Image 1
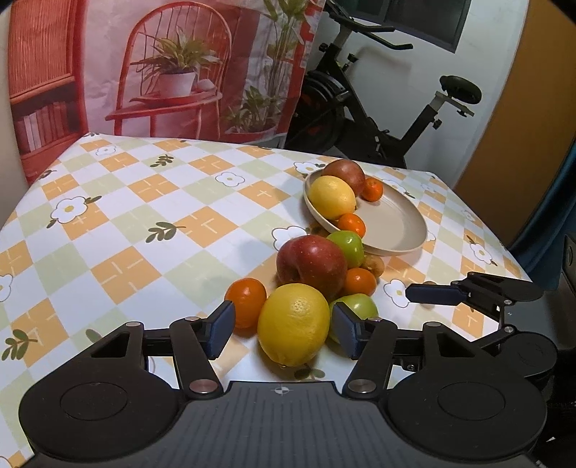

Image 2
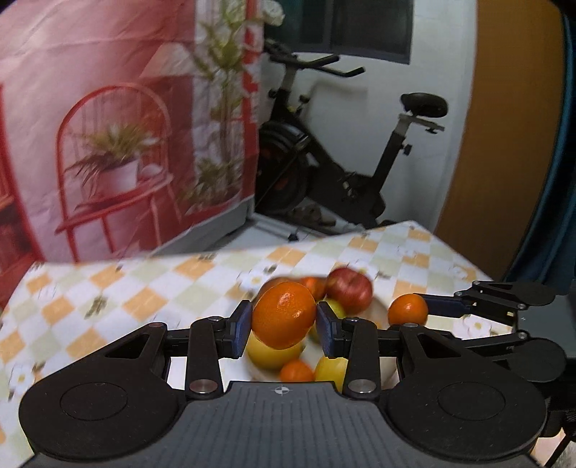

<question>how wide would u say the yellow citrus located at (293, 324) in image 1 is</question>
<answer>5.1 cm</answer>
